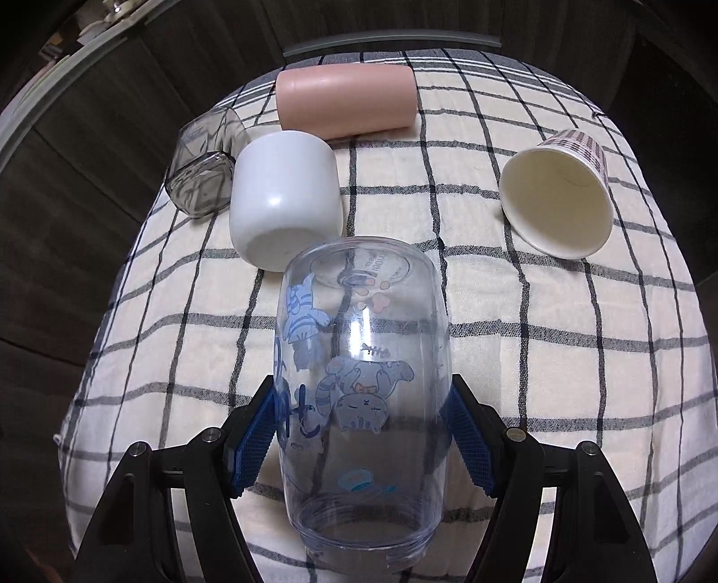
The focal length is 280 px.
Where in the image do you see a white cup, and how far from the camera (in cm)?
(285, 202), 12.1 cm

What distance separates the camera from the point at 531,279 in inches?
5.72

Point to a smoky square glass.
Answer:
(204,173)

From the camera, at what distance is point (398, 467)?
74 millimetres

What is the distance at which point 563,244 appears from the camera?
0.14 meters

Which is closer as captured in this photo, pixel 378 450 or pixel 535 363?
pixel 378 450

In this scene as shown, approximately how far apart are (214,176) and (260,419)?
0.585 feet

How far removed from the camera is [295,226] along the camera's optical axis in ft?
0.41

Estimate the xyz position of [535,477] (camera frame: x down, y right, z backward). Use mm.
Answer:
(45, 46, -53)

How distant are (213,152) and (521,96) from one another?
32.1 cm

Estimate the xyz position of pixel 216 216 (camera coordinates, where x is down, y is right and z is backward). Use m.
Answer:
(-0.078, -0.124, -0.201)

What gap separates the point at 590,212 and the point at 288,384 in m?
0.17

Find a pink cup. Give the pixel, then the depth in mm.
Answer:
(346,101), 161 mm

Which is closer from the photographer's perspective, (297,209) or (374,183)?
(297,209)

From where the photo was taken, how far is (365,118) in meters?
0.17

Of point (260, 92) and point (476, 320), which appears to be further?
point (260, 92)

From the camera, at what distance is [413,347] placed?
0.268 ft

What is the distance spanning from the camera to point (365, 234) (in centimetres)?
17.1

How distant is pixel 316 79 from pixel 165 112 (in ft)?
2.61

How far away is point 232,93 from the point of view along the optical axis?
11.78 inches

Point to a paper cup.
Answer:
[559,193]
